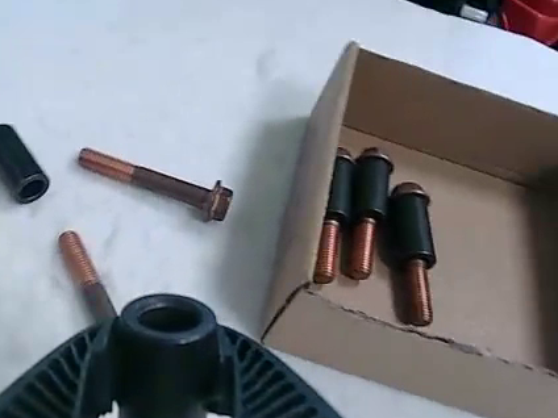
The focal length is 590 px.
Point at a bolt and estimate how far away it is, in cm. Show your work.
Position in the image: (213, 201)
Opposite edges: (84, 168), (228, 204)
Size in the image = √((228 − 84)² + (204 − 168)²) = 148 px
Actual size ≈ 7.1 cm
Depth = focal length × actual size ÷ size in the image = 590 × 7.1 ÷ 148 = 28.3 cm
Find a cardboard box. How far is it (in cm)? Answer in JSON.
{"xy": [544, 293], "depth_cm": 28.8}
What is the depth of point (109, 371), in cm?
12.5
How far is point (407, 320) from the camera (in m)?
0.26
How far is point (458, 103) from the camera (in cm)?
30.0
